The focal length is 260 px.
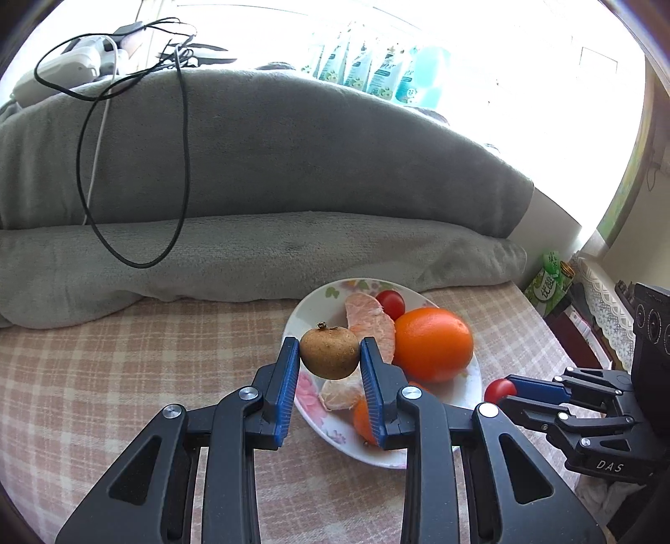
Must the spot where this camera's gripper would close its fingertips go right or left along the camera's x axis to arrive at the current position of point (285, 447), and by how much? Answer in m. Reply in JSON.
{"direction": "left", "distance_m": 0.031}

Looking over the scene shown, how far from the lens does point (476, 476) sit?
47 mm

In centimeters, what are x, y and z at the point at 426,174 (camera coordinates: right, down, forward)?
(10.9, -11.8, 26.1)

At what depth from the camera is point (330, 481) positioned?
0.451ft

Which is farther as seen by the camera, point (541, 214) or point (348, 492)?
point (541, 214)

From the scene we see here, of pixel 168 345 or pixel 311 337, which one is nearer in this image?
pixel 311 337

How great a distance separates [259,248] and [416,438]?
7.13 inches

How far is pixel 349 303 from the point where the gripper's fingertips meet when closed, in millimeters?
96

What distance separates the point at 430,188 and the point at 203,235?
0.820ft

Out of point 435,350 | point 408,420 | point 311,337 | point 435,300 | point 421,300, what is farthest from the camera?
point 435,300

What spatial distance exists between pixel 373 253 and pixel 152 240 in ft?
0.700

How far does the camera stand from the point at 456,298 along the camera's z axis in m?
0.331

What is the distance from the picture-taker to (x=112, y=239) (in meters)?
0.156

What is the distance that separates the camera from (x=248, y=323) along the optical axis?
22.1 cm

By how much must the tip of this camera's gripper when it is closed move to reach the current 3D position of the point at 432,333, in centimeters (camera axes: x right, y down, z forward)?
(7.8, 0.8, 5.1)

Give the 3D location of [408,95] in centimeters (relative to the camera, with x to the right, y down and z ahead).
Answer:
(19.3, -44.8, 49.3)

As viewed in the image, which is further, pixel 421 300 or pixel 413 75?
pixel 413 75

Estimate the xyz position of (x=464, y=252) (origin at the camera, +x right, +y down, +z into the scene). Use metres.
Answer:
(0.188, -0.036, 0.324)

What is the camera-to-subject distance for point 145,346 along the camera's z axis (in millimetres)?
168

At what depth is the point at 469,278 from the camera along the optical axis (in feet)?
1.114

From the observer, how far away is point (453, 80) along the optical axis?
0.854m

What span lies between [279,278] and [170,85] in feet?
0.627

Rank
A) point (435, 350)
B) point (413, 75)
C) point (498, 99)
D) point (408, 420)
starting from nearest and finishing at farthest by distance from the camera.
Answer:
point (408, 420) < point (435, 350) < point (413, 75) < point (498, 99)

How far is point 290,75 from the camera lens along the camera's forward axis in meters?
0.160

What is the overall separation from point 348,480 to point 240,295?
17.8 centimetres

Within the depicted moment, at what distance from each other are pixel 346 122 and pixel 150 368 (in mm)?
263

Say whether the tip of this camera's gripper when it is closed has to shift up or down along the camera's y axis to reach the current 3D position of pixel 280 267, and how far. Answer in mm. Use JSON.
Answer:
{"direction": "up", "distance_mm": 44}
